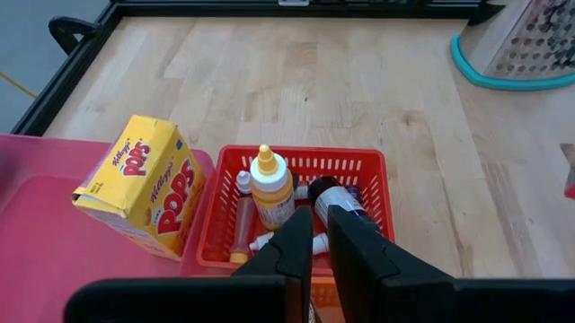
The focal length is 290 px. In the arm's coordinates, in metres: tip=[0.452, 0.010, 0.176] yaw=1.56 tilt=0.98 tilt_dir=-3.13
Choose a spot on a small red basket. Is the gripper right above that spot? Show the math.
Small red basket: pixel (356, 165)
Where the gripper would land: (308, 304)
Offset right in the image ≈ 0.049 m
Offset up in the image ≈ 0.115 m
Image right, in the arm's axes = (cos(yaw), sin(yaw)) = (cos(1.56), sin(1.56)) = (0.011, 1.000)
Image up, in the arm's axes = (-sin(yaw), cos(yaw)) = (-1.000, 0.011)
Move = offset right × image right + offset up × image up = 0.049 × (0.011, 1.000) + 0.115 × (-1.000, 0.011) = (-0.114, 0.050) m
New position = tip + move = (0.452, 0.010) + (-0.114, 0.050) = (0.338, 0.060) m
Distance to move = √((-0.114)² + 0.050²) = 0.124 m
Lined up (within 0.02 m)? 0.124 ≥ 0.02, so no
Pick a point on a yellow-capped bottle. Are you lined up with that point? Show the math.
Yellow-capped bottle: pixel (272, 179)
Where the gripper would land: (308, 304)
Offset right in the image ≈ -0.026 m
Offset up in the image ≈ 0.065 m
Image right, in the arm's axes = (cos(yaw), sin(yaw)) = (cos(1.56), sin(1.56)) = (0.011, 1.000)
Image up, in the arm's axes = (-sin(yaw), cos(yaw)) = (-1.000, 0.011)
Move = offset right × image right + offset up × image up = -0.026 × (0.011, 1.000) + 0.065 × (-1.000, 0.011) = (-0.065, -0.025) m
New position = tip + move = (0.452, 0.010) + (-0.065, -0.025) = (0.387, -0.015) m
Distance to move = √((-0.065)² + (-0.025)²) = 0.070 m
Lined up (within 0.02 m)? 0.070 ≥ 0.02, so no
